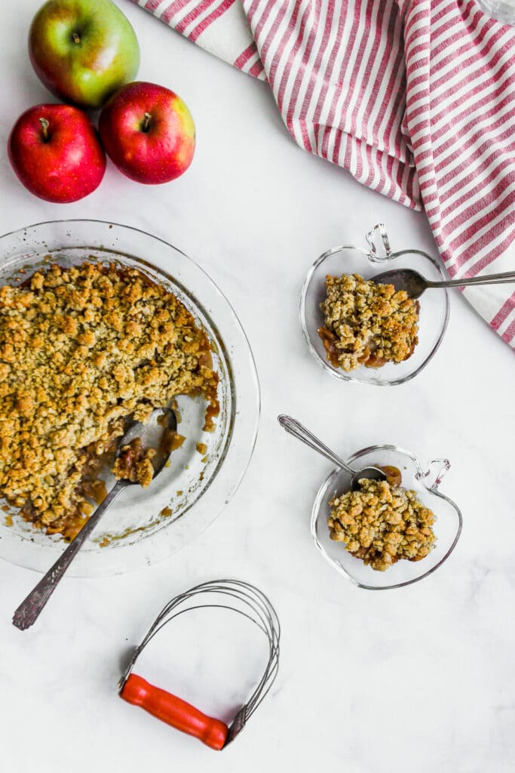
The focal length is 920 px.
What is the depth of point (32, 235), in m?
0.62
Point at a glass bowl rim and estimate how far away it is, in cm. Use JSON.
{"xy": [419, 478], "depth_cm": 68.3}
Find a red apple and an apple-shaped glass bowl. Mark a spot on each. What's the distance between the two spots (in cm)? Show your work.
Red apple: at (148, 133), depth: about 60.8 cm
Apple-shaped glass bowl: at (369, 270), depth: about 66.7 cm
Gap across the image: about 17.4 cm
Depth gap = 66.7 - 60.8 = 5.9 cm
Distance = sqrt(gap across the image^2 + depth gap^2) = sqrt(17.4^2 + 5.9^2) = 18.4 cm
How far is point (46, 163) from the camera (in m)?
0.60
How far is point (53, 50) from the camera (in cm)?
59.7
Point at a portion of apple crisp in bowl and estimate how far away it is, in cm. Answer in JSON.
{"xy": [382, 522], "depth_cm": 66.2}
